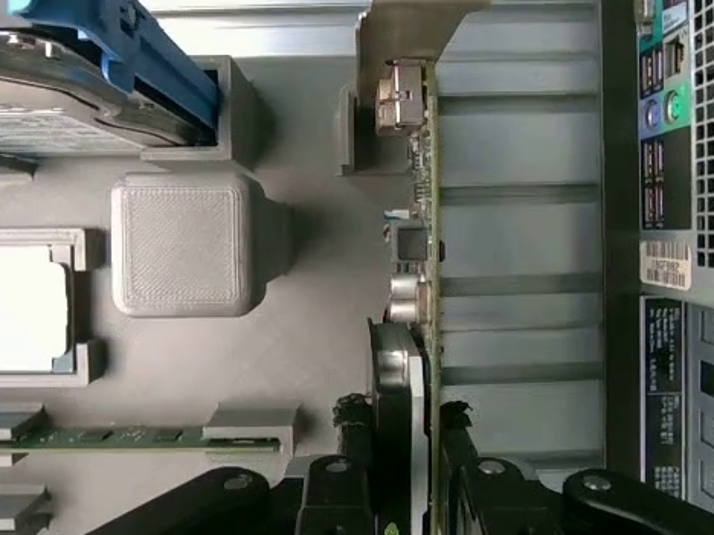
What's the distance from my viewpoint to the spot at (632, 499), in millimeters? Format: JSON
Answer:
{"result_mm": 96}
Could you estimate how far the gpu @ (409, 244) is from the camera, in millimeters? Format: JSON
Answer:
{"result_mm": 150}
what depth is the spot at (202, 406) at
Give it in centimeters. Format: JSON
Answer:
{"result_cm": 26.3}
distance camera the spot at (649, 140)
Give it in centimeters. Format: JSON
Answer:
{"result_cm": 23.3}
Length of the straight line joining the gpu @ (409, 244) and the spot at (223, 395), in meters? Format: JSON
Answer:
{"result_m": 0.146}
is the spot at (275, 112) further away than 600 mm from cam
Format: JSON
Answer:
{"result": false}
